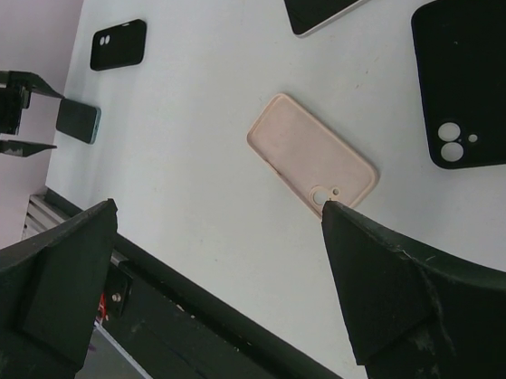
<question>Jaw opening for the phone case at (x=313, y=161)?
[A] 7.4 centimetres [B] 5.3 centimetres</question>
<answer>[A]</answer>
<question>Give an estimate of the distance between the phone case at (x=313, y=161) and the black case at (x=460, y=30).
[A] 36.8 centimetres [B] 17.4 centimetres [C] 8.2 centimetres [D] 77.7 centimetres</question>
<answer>[B]</answer>
